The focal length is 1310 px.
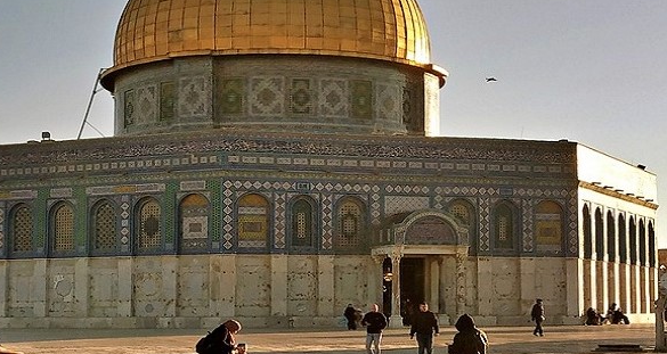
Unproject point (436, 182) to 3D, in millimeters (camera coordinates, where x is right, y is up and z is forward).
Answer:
(2946, -166, 37836)

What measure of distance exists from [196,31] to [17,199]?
24.3ft

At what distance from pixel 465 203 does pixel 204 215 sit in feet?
25.1

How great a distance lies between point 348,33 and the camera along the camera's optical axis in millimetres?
39984

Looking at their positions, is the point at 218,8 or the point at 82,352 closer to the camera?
the point at 82,352

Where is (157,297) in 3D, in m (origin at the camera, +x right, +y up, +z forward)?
(-4.87, -3.35, 36.11)

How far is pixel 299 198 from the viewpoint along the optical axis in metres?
36.5

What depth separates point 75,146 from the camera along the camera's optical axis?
3809cm

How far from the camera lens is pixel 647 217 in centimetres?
4706

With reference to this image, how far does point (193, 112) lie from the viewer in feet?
130

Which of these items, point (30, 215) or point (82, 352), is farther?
point (30, 215)

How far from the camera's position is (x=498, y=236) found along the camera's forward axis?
38400 millimetres

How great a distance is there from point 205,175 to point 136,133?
5.80 m

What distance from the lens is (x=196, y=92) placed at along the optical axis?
130 ft

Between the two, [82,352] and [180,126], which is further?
[180,126]

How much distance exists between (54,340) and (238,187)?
9289mm

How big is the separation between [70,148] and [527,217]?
533 inches

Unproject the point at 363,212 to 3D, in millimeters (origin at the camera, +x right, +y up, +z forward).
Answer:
(835, -1000, 37108)

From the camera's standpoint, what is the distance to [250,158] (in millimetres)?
36182

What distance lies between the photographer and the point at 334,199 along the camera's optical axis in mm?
36743

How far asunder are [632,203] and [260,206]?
1522 centimetres
